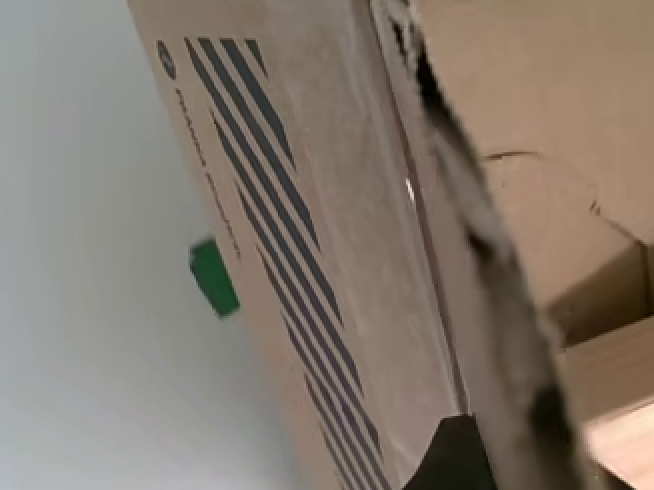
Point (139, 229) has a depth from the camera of 24.4 cm.
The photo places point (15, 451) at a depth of 23.9 cm.
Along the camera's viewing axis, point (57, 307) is 23.8 cm out.
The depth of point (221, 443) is 26.4 cm.
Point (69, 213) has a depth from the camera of 23.6 cm.
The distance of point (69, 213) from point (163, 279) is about 3.3 cm.
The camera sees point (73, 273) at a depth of 23.8 cm.
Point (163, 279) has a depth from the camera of 24.9 cm.
